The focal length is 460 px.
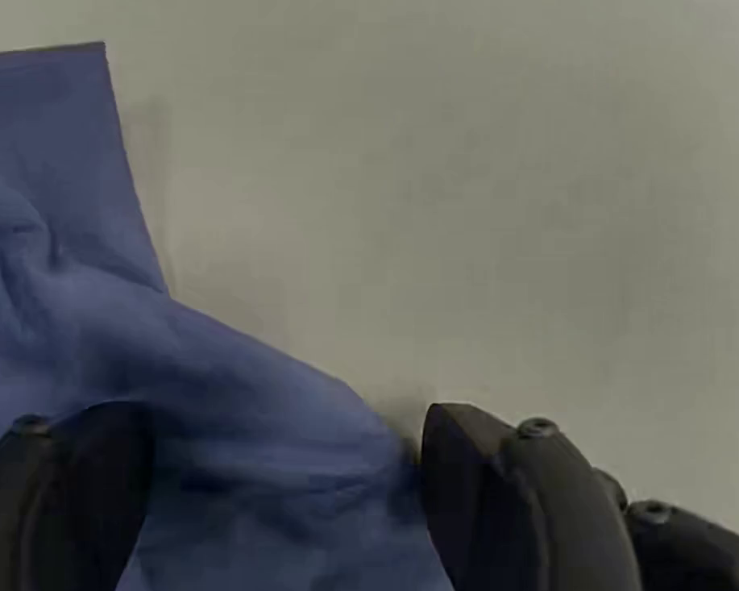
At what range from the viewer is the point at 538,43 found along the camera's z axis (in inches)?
7.75

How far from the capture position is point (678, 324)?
0.170 meters

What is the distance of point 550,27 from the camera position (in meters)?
0.204

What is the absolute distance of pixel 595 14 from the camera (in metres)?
0.222

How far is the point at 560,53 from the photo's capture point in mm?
198
